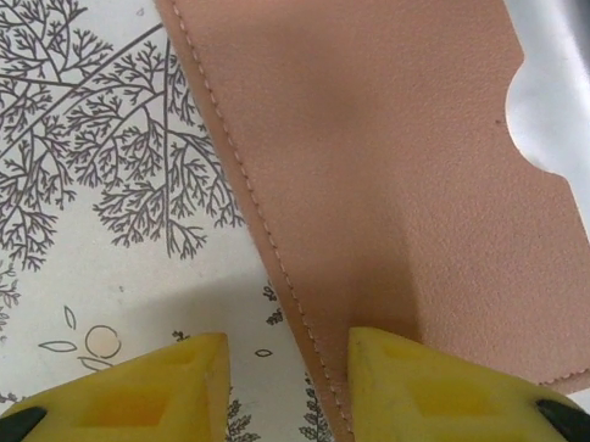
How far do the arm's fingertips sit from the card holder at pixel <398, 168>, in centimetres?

4.2 centimetres

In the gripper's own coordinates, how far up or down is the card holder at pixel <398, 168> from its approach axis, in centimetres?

up 3.4 centimetres

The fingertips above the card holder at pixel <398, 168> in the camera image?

no

